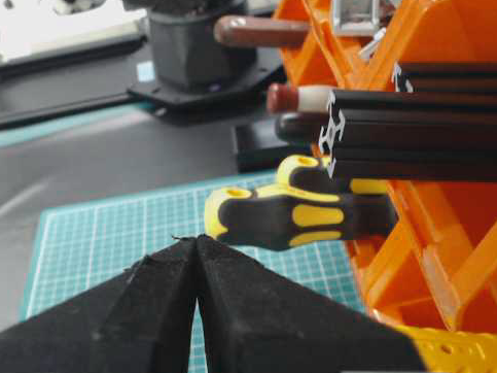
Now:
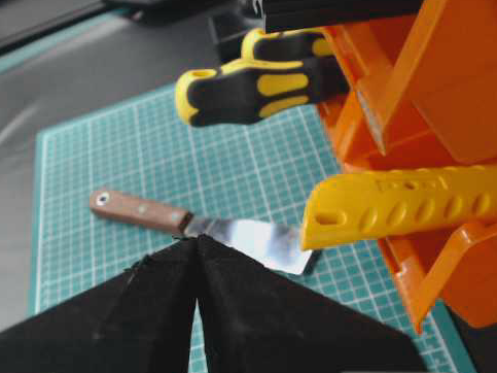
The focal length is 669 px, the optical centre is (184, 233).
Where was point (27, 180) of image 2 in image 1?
[23, 258]
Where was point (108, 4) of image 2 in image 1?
[133, 97]
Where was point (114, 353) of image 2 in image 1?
on the gripper
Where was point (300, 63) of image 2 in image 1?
[337, 198]
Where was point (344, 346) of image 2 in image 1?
on the gripper
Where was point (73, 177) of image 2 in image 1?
[72, 263]
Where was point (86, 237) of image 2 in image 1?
hidden
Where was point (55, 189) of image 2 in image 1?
[51, 272]
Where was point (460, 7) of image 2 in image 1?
out of view
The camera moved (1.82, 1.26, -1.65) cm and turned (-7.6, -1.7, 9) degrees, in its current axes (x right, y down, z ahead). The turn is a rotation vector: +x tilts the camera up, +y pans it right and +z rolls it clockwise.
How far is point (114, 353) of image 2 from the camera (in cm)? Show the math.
Match in image 1: it moves with the camera, so can't triangulate
Depth by eye ~ 5.8 cm
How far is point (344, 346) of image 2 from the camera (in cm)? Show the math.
Match in image 1: it moves with the camera, so can't triangulate
Depth by eye ~ 5.8 cm
